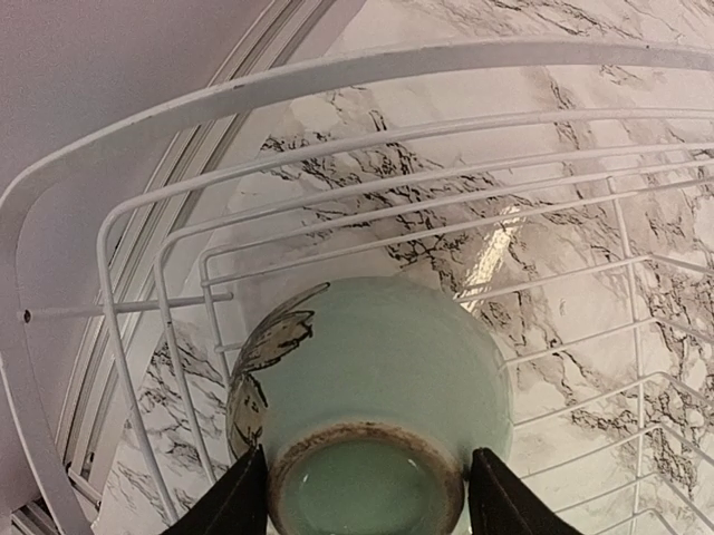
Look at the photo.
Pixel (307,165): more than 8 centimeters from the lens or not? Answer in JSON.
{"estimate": true}
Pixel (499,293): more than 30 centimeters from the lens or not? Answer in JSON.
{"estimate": false}
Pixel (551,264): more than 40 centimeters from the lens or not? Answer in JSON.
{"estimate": false}
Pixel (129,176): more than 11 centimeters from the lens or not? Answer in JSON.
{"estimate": true}
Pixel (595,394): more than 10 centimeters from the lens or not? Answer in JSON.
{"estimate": true}
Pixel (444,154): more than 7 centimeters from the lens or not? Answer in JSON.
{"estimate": true}
